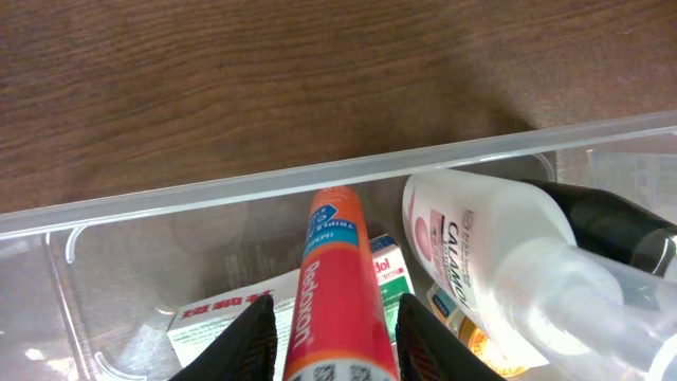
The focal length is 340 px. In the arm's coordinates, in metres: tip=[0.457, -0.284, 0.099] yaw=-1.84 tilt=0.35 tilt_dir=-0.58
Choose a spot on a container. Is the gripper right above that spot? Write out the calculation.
Container: at (111, 259)
Where the gripper would land: (336, 312)
Gap right in the picture ≈ -0.115 m
Gap up in the picture ≈ -0.017 m, after correcting for the viewing angle (in raw pixels, the point is above the landing spot)
Picture right, in the arm's axes = (cos(yaw), sin(yaw)) = (cos(-1.84), sin(-1.84)) = (-0.266, -0.964)
Picture up, in the arm's axes = (-sin(yaw), cos(yaw)) = (0.964, -0.266)
Move = gap right × picture right + gap up × picture up = -0.115 × (-0.266, -0.964) + (-0.017) × (0.964, -0.266) = (0.014, 0.115) m
Goal = tip + move = (0.457, -0.284) + (0.014, 0.115) = (0.471, -0.169) m
Distance to move = √(0.014² + 0.115²) = 0.116 m
Lined up (within 0.02 m)? 0.116 ≥ 0.02, so no
